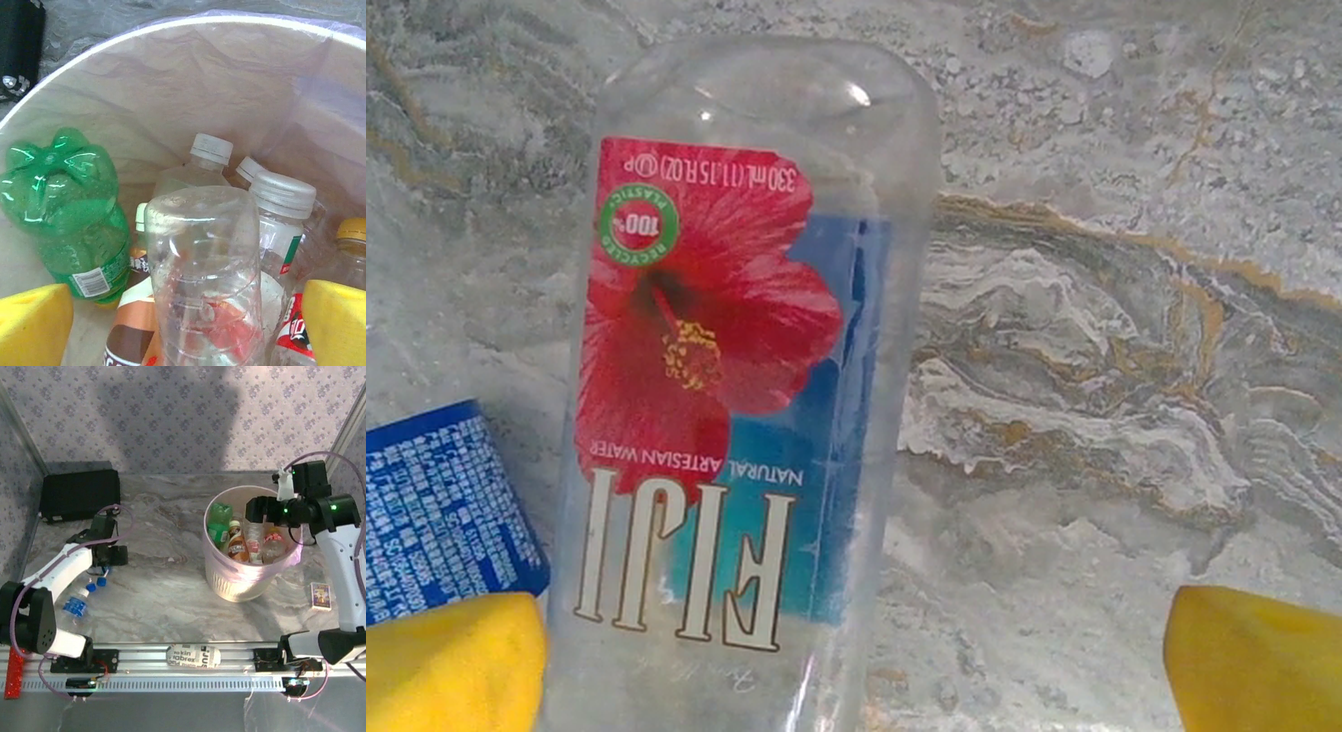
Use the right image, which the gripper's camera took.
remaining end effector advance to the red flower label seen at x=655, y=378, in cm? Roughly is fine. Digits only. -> 3
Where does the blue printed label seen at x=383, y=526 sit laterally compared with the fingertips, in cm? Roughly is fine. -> left by 8
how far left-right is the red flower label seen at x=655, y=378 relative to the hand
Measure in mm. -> left by 30
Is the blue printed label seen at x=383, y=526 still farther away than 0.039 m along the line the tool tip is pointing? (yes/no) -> No
